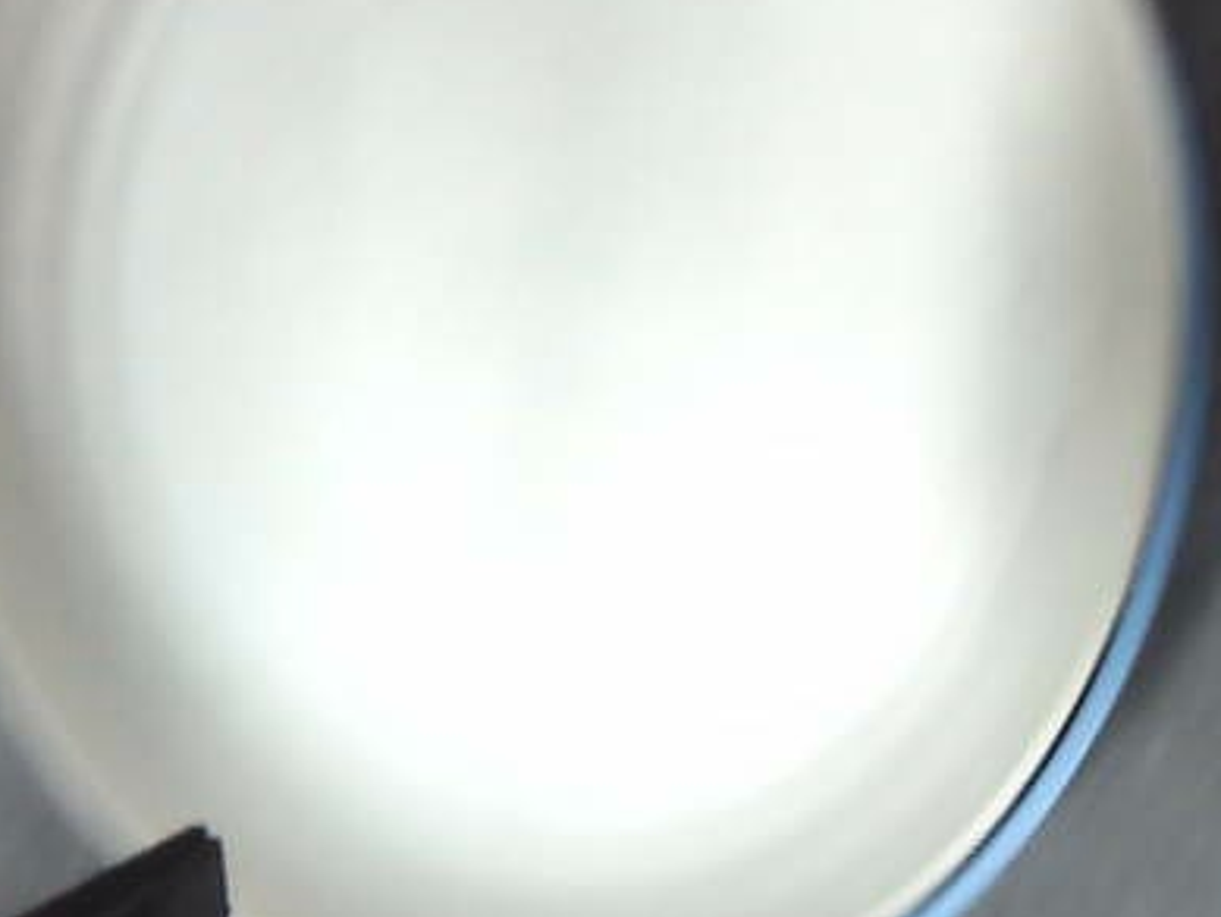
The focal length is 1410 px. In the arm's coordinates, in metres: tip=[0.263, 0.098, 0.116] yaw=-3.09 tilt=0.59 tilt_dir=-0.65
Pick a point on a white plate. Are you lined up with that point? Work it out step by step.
White plate: pixel (541, 268)
Where the gripper would land: (1007, 749)
Offset right in the image ≈ -0.082 m
Offset up in the image ≈ 0.071 m
Image right, in the arm's axes = (cos(yaw), sin(yaw)) = (cos(-3.09), sin(-3.09)) = (-0.999, -0.052)
Image up, in the arm's axes = (-sin(yaw), cos(yaw)) = (0.052, -0.999)
Move = offset right × image right + offset up × image up = -0.082 × (-0.999, -0.052) + 0.071 × (0.052, -0.999) = (0.086, -0.067) m
Goal = tip + move = (0.263, 0.098) + (0.086, -0.067) = (0.349, 0.031) m
Length of the move = √(0.086² + (-0.067)²) = 0.109 m
Lined up (within 0.02 m)? 0.109 ≥ 0.02, so no
